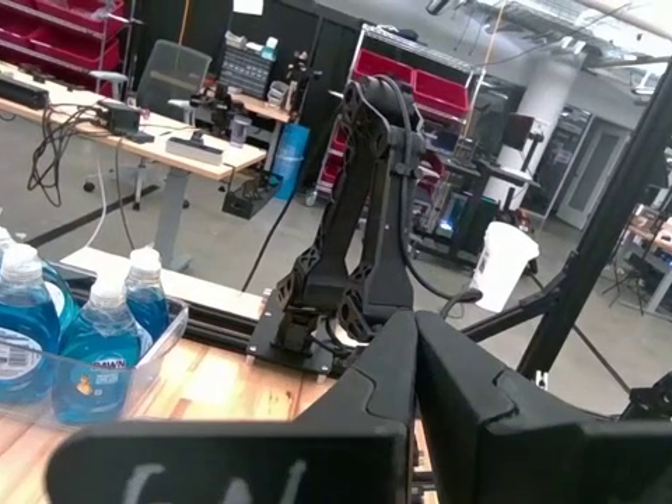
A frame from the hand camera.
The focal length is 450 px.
From the camera's point of view, is point (31, 56) more than 9 meters away?
A: Yes B: No
Answer:
B
From the camera's point of view, is point (525, 30) more than 2.1 meters away?
A: Yes B: No
Answer:
A
From the camera's point of view, is point (172, 196) more than 4 meters away?
A: No B: Yes
Answer:
A
From the camera's point of view, is point (443, 448) more than 0.2 meters away?
A: No B: Yes
Answer:
A
From the camera's point of view, is point (70, 178) more than 2 meters away?
A: No B: Yes
Answer:
B
From the camera's point of view, is point (268, 80) more than 5.8 meters away?
A: Yes B: No
Answer:
B
Looking at this photo, what's the depth of point (95, 184)?
A: 3.4 meters B: 1.9 meters
Answer:
A
